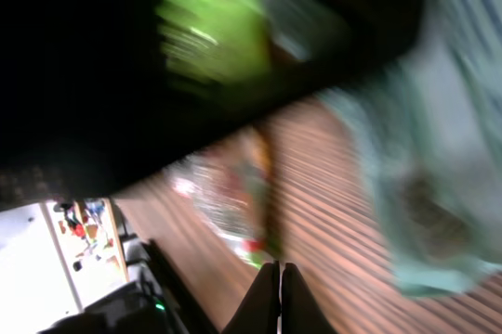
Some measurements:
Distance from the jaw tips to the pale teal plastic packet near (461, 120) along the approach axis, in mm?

Approx. 13 mm

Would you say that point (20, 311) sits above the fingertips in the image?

No

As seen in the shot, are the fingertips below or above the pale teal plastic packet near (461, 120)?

Below

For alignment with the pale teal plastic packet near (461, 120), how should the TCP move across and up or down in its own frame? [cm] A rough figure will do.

Right: 5 cm, up: 5 cm

